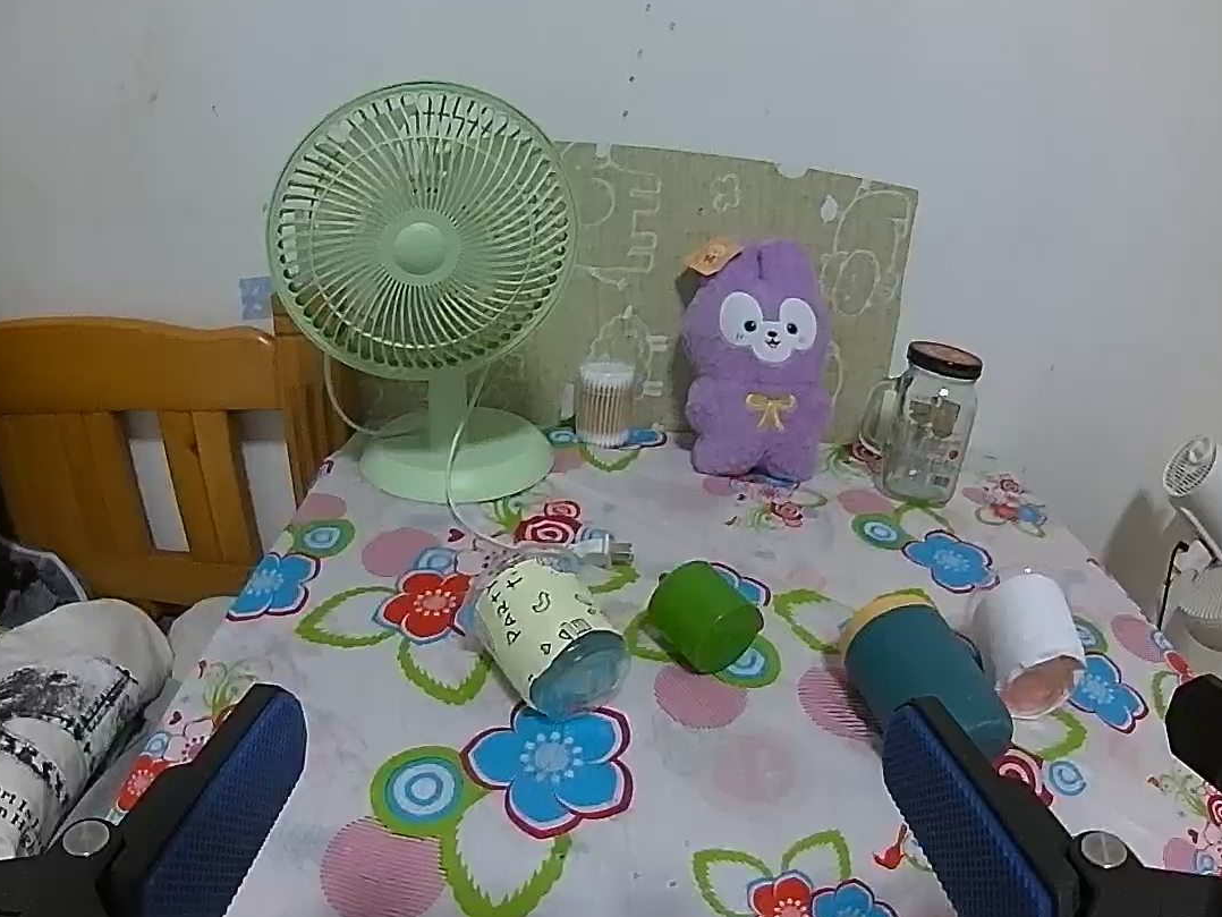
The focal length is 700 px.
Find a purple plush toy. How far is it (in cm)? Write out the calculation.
Location: (765, 366)
Endpoints: (690, 363), (827, 361)
Apparent size = sqrt((827 - 690)**2 + (363 - 361)**2) = 137 px
True size ~ 12.7 cm
Distance = focal length * true size / apparent size = 700 * 12.7 / 137 = 64.9 cm
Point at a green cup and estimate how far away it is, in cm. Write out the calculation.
Location: (699, 614)
Endpoints: (661, 581), (742, 655)
Apparent size = sqrt((742 - 661)**2 + (655 - 581)**2) = 110 px
True size ~ 6.5 cm
Distance = focal length * true size / apparent size = 700 * 6.5 / 110 = 41.4 cm
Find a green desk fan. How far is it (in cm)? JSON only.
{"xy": [417, 288], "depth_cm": 44.0}
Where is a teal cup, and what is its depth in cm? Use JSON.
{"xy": [922, 662], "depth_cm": 33.0}
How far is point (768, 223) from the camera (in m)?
0.63
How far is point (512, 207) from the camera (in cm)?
43.3
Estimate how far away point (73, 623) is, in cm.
53.4
